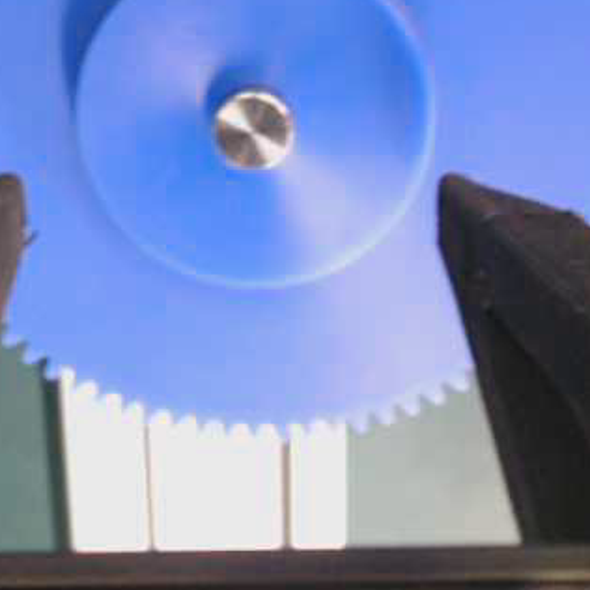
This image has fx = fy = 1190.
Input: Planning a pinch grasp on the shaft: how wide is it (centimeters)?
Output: roughly 1.2 centimetres
